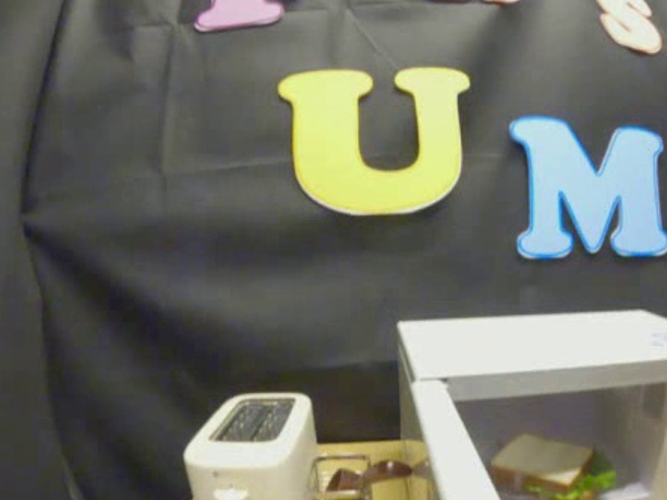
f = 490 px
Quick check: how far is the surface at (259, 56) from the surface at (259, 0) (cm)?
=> 18.5 cm
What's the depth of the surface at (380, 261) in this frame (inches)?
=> 33.5 in
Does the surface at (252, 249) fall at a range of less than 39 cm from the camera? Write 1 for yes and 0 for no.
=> 0
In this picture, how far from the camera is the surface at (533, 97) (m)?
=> 0.899 m
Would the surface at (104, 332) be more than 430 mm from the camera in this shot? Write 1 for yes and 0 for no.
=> 1
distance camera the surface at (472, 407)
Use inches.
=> 26.0 in
